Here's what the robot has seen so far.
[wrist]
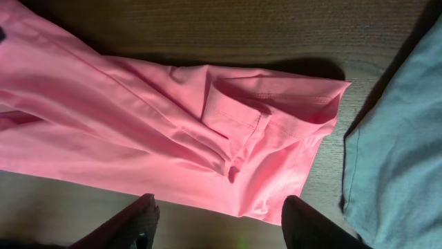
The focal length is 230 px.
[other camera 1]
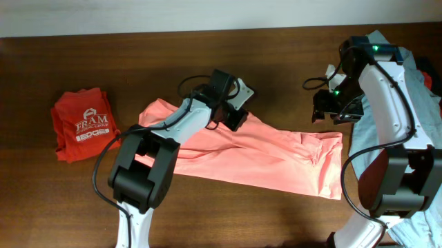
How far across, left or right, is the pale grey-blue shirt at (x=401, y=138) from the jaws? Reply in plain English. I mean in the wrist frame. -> 16.8 centimeters right, more or less.
